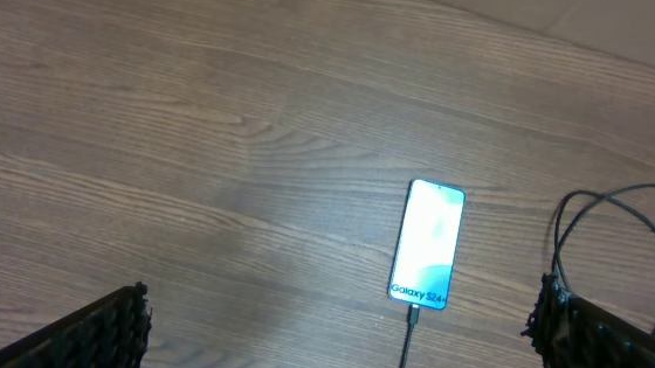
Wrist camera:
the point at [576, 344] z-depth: 8 cm.
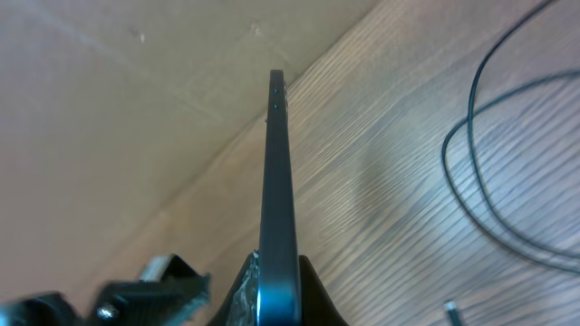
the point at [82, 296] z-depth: 67 cm.
